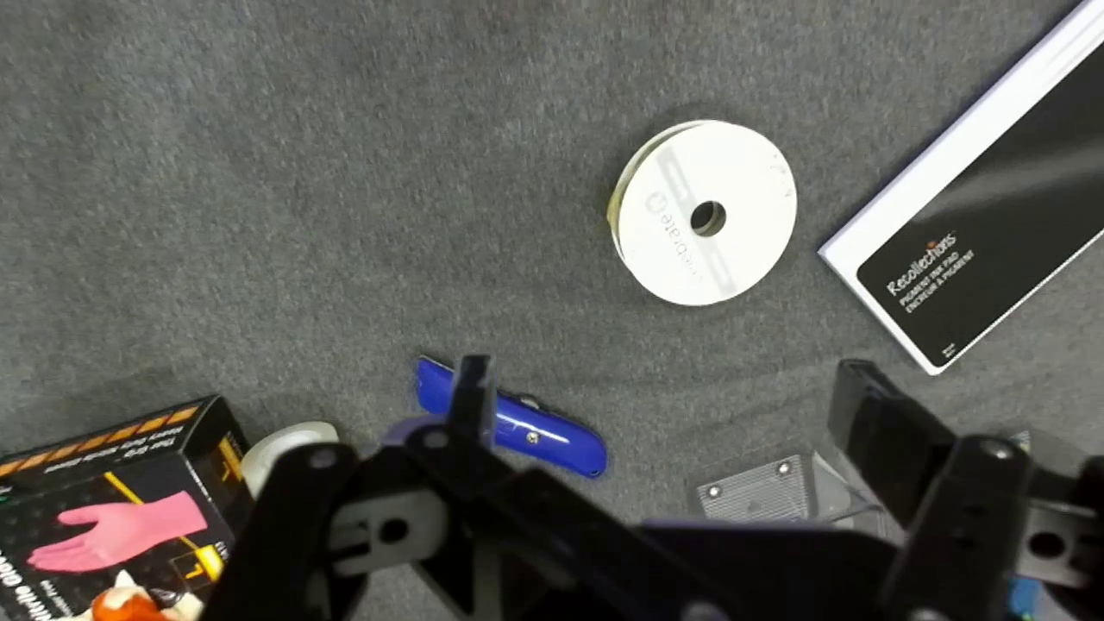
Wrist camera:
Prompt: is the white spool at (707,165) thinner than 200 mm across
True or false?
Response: true

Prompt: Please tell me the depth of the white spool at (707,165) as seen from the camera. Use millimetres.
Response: 340 mm

